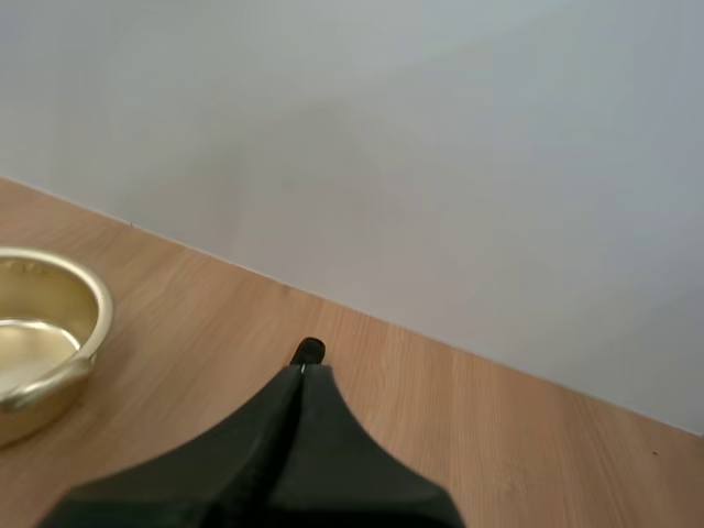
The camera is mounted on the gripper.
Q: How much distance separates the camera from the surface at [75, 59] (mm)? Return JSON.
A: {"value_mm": 425}
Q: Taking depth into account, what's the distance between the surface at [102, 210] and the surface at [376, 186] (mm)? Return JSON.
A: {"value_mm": 345}
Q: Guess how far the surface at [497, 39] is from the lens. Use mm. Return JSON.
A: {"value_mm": 342}
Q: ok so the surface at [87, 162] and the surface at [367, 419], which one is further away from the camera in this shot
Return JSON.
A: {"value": "surface at [87, 162]"}
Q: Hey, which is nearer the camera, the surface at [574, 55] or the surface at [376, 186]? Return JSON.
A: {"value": "surface at [574, 55]"}
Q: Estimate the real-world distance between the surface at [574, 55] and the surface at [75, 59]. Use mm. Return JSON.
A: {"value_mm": 467}
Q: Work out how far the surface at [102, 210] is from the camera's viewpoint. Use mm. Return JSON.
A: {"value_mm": 522}
